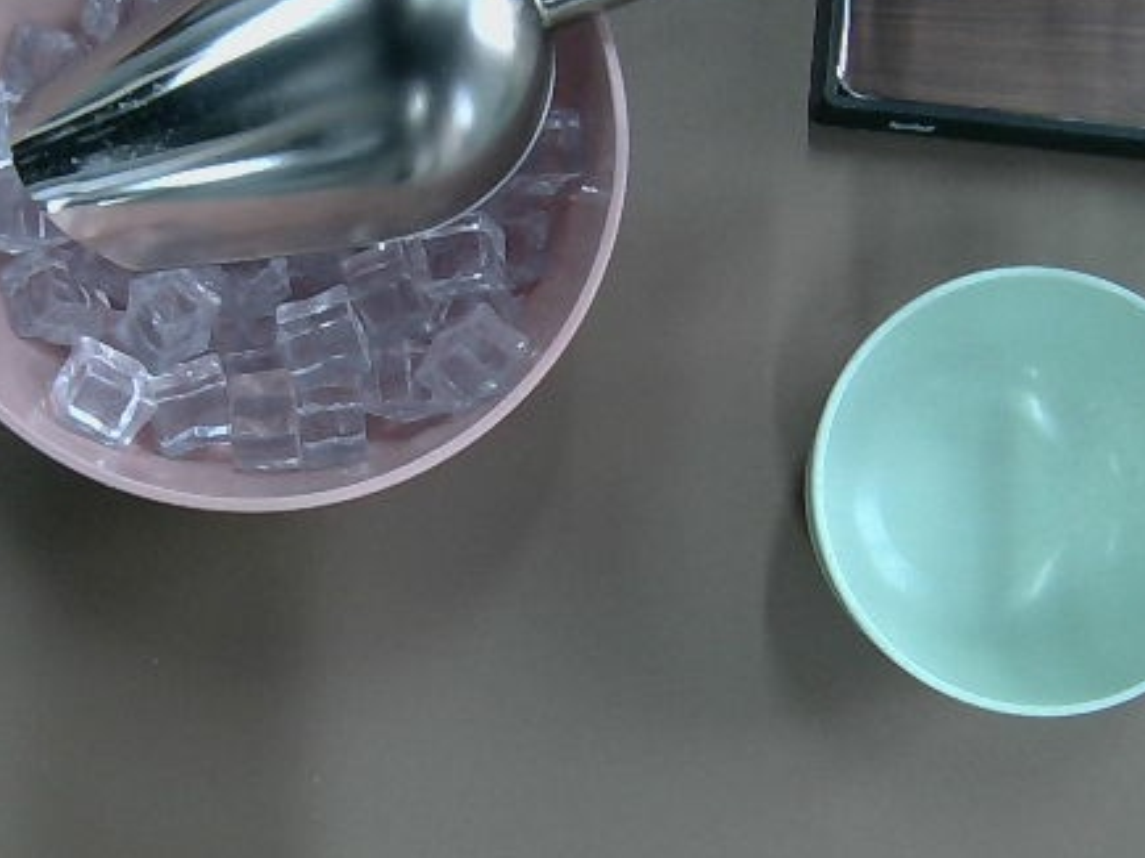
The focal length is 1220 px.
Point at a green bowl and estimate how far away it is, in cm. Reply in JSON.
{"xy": [1035, 493], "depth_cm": 40.9}
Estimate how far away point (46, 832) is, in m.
0.398
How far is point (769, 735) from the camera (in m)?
0.410
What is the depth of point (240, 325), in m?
0.357
